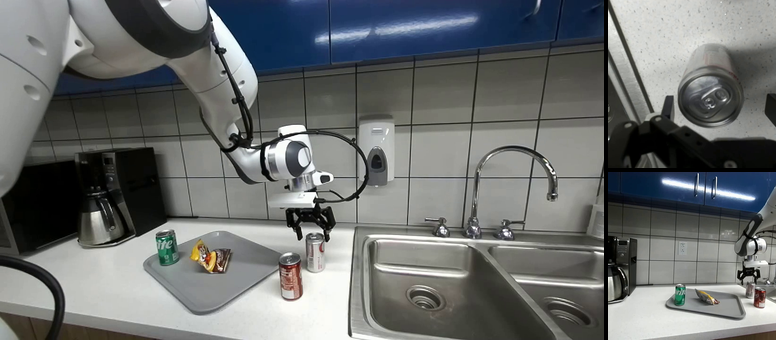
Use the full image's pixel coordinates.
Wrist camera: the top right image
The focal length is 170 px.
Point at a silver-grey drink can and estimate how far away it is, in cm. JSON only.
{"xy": [710, 87], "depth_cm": 13.6}
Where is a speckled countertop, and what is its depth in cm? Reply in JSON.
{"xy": [658, 42], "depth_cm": 23.1}
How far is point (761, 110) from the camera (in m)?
0.257
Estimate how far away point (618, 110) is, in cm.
45.7
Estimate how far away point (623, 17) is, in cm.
22.3
